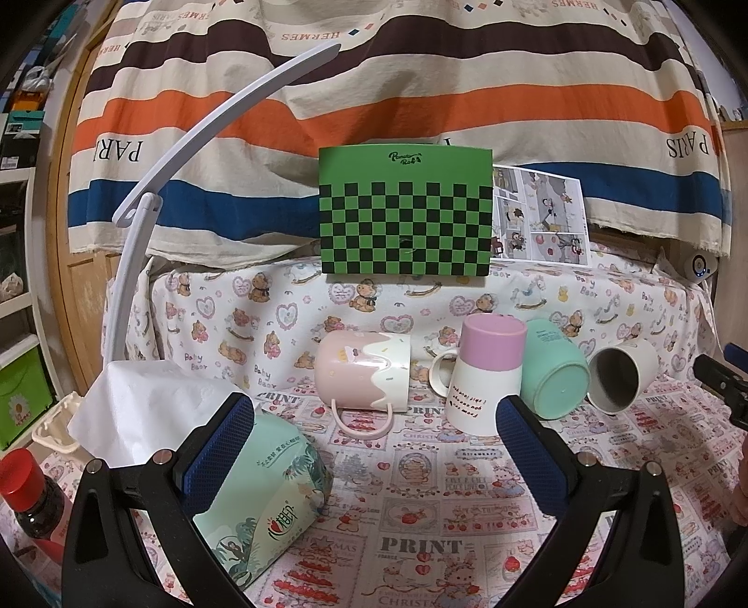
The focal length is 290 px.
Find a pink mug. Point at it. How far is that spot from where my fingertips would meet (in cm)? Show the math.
Where the fingertips would meet: pixel (371, 387), depth ≈ 13.1 cm
Pink mug: pixel (362, 370), depth ≈ 26.3 cm
Forward = object depth - fingertip depth = 26.3 - 13.1 = 13.2 cm
Right of the fingertips ≈ -0.9 cm
Down from the fingertips ≈ 1.9 cm
Total distance = sqrt(forward^2 + right^2 + down^2) = sqrt(13.2^2 + (-0.9)^2 + 1.9^2) = 13.4 cm
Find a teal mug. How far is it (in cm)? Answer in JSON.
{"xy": [554, 368], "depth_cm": 23.2}
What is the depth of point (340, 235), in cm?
27.9
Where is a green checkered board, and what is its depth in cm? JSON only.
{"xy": [391, 227], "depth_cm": 27.1}
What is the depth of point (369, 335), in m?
0.288
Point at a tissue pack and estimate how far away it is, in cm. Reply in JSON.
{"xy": [276, 486], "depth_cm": 15.3}
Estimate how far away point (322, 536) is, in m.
0.149
